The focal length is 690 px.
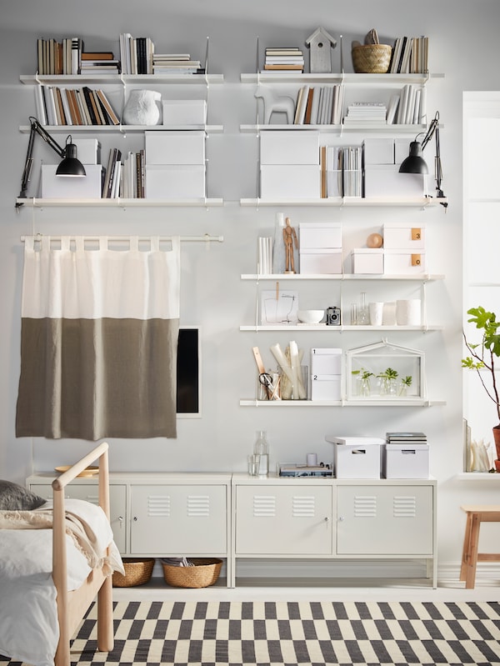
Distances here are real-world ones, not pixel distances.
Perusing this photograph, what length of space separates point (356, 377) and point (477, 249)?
1046mm

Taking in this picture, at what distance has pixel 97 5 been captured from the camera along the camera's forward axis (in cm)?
384

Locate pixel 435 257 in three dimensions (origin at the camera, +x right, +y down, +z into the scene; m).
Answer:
(1.04, -0.42, 3.83)

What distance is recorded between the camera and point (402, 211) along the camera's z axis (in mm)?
3855

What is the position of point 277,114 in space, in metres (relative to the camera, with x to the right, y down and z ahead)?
(0.16, -1.21, 3.81)

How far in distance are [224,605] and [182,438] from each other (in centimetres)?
93

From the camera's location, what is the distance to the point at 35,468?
12.6ft

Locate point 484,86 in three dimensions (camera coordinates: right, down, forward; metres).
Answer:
(1.31, -1.38, 3.84)

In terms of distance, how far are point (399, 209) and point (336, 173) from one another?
42cm

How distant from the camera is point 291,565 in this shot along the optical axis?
3779 mm

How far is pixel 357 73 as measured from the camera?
375cm

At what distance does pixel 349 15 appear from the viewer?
12.6 feet

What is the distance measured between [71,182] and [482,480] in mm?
2791

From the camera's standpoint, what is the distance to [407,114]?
377 cm

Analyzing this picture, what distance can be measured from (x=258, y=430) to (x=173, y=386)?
0.54 metres

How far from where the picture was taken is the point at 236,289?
384 cm

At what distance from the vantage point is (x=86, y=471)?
3623 mm

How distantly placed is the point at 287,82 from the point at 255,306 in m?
1.26
